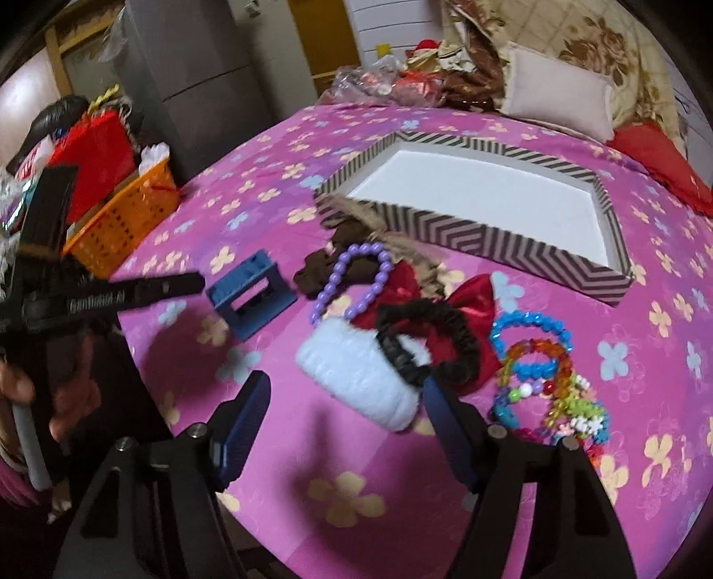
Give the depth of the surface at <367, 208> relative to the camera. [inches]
9.1 inches
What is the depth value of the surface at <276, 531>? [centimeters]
12.1 centimeters
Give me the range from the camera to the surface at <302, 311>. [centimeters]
22.8 centimeters
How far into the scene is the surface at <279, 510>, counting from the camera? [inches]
5.1 inches
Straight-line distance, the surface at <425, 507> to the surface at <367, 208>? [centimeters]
23.0 centimeters
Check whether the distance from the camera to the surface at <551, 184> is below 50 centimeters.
yes
